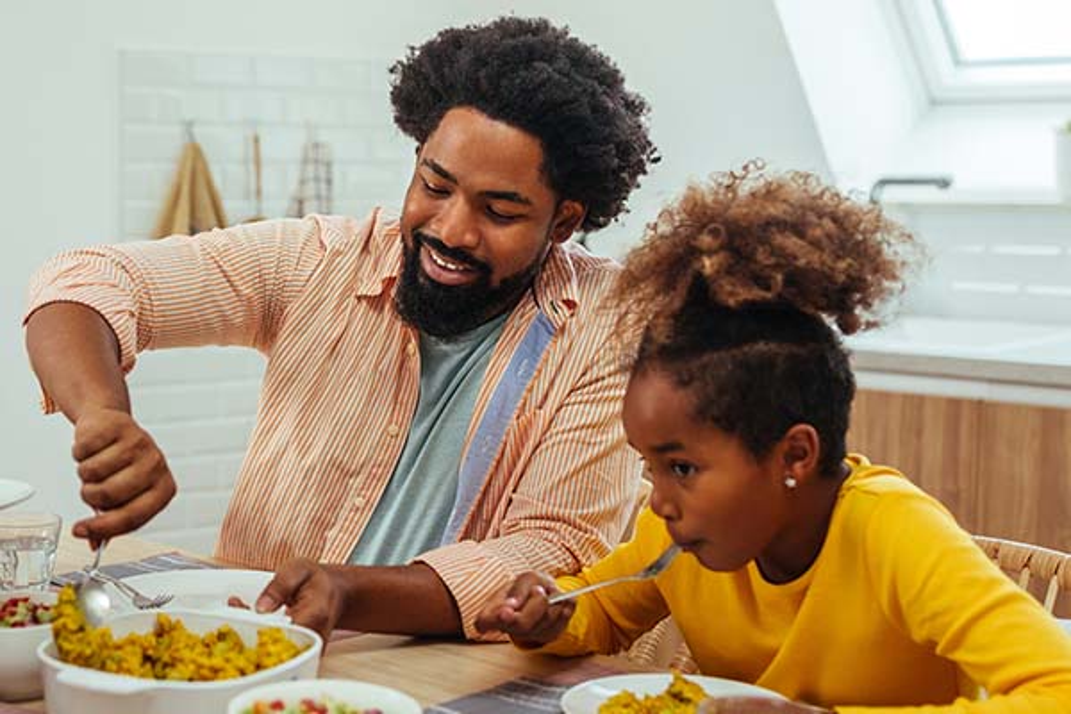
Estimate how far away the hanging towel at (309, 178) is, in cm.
348.6
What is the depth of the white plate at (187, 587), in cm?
164.9
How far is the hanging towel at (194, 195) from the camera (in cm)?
324.8
